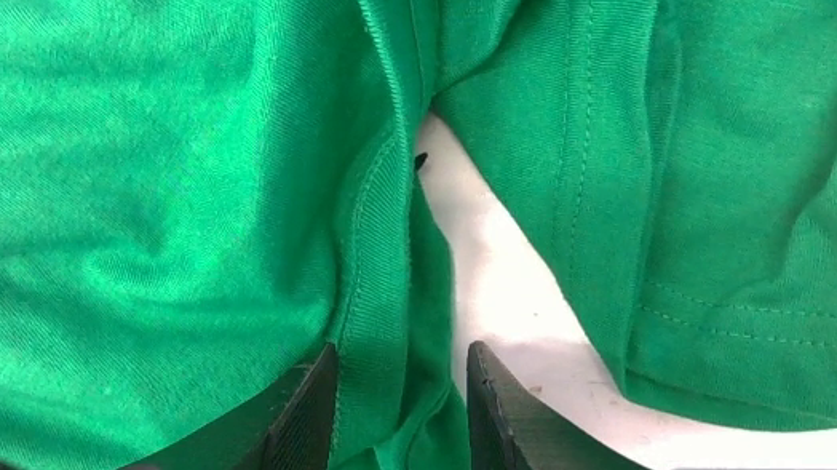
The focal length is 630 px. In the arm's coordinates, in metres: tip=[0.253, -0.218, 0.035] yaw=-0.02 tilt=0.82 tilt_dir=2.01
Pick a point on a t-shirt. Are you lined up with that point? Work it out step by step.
T-shirt: at (171, 96)
Where the gripper would land if lowered vertically: (398, 386)
Offset right in the picture ≈ -0.040 m
Offset up in the picture ≈ 0.066 m
Picture right, in the arm's axes = (cos(yaw), sin(yaw)) = (cos(-0.02), sin(-0.02)) = (1.000, -0.020)
Picture up, in the arm's axes = (-sin(yaw), cos(yaw)) = (0.020, 1.000)
Move = offset right * picture right + offset up * picture up = -0.040 * (1.000, -0.020) + 0.066 * (0.020, 1.000) = (-0.039, 0.067) m
Goal = tip + move = (0.253, -0.218) + (-0.039, 0.067) = (0.214, -0.151) m
Distance to move = sqrt((-0.039)^2 + 0.067^2) = 0.078 m
Lined up (within 0.02 m)? 0.078 >= 0.02, so no
